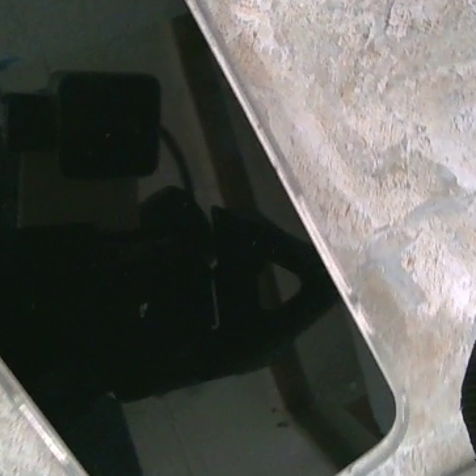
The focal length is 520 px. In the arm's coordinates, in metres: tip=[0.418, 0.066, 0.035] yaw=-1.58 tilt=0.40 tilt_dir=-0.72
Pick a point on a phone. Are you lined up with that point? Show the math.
Phone: at (11, 70)
Going straight down, the gripper lands at: (193, 329)
Offset right in the image ≈ -0.035 m
Offset up in the image ≈ 0.056 m
Image right, in the arm's axes = (cos(yaw), sin(yaw)) = (cos(-1.58), sin(-1.58)) = (-0.009, -1.000)
Image up, in the arm's axes = (-sin(yaw), cos(yaw)) = (1.000, -0.009)
Move = offset right × image right + offset up × image up = -0.035 × (-0.009, -1.000) + 0.056 × (1.000, -0.009) = (0.056, 0.034) m
Target = tip + move = (0.418, 0.066) + (0.056, 0.034) = (0.474, 0.100) m
Length of the move = √(0.056² + 0.034²) = 0.066 m
Lined up (within 0.02 m)? 0.066 ≥ 0.02, so no
